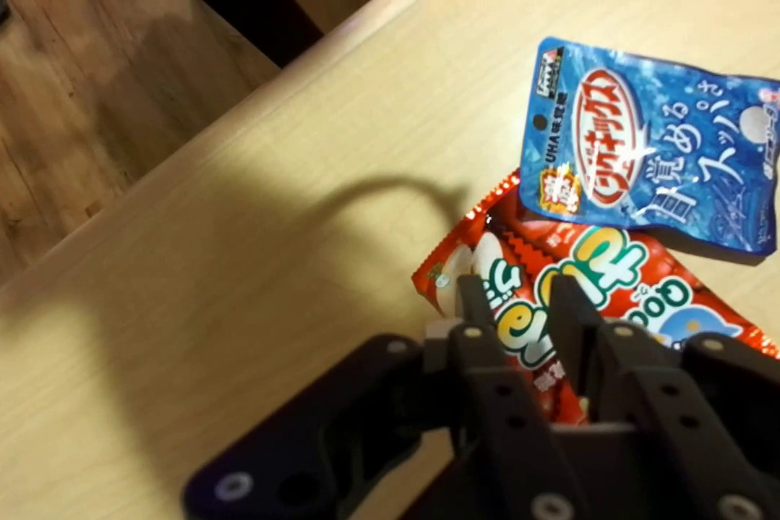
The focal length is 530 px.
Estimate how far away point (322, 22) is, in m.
1.140
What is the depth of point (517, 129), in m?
0.276
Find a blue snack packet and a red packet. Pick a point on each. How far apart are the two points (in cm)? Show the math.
Blue snack packet: at (654, 134), depth: about 24.0 cm
Red packet: at (519, 248), depth: about 25.0 cm
Difference across the image: about 7.8 cm
Depth difference = 25.0 - 24.0 = 1.0 cm
Distance = sqrt(difference across the image^2 + depth difference^2) = sqrt(7.8^2 + 1.0^2) = 7.9 cm
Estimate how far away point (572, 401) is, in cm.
24.1
